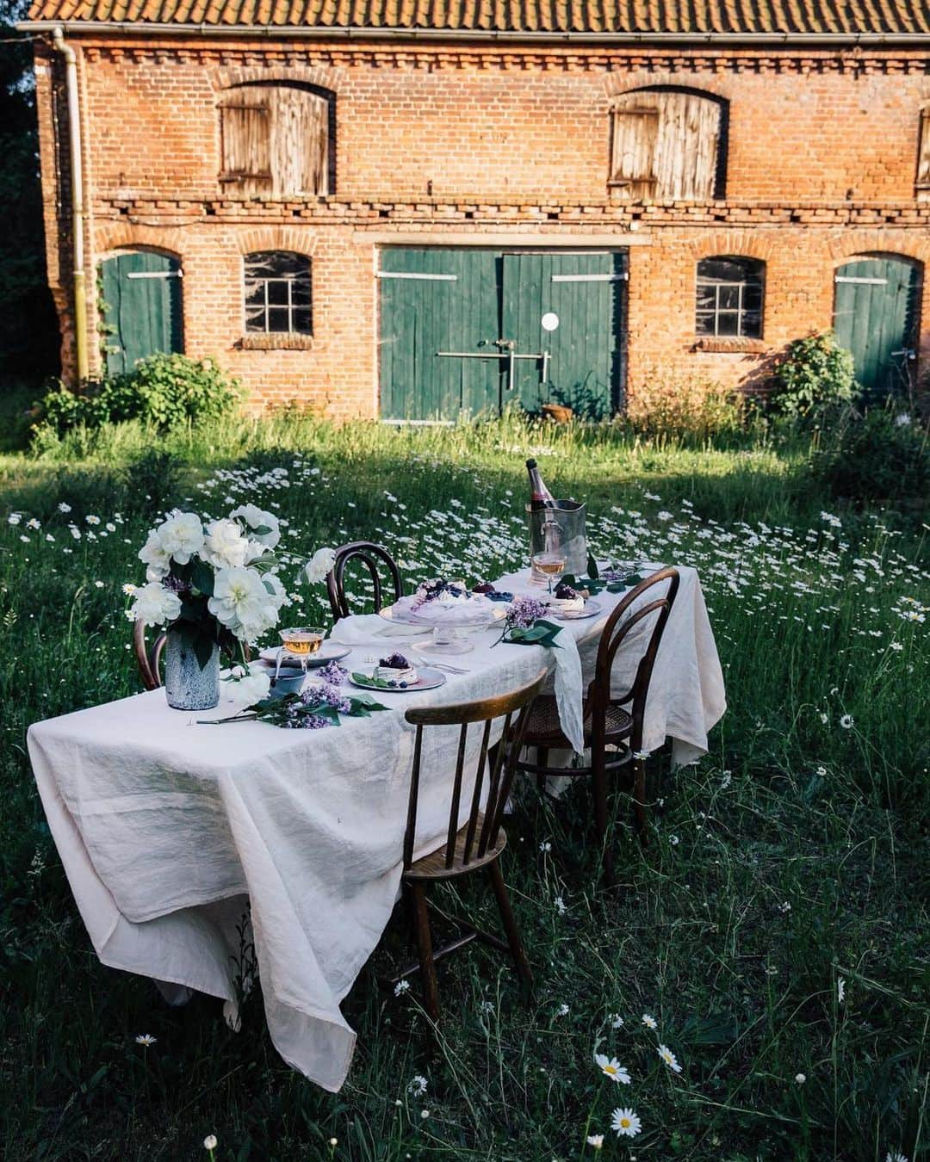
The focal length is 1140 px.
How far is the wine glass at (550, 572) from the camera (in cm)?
491.4
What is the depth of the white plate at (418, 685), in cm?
347.1
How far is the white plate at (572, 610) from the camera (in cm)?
439.5
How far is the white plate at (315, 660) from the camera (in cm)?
371.7
